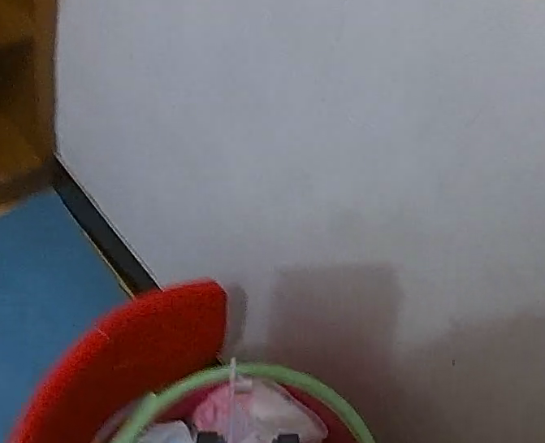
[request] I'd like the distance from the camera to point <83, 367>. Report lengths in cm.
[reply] 42.5
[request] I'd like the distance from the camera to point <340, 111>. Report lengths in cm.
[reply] 44.1
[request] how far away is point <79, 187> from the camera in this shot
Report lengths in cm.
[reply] 96.8
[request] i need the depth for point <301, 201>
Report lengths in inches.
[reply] 20.9
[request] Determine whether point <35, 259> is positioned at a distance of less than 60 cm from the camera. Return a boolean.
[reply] False
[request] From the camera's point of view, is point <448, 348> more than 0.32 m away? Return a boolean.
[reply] True
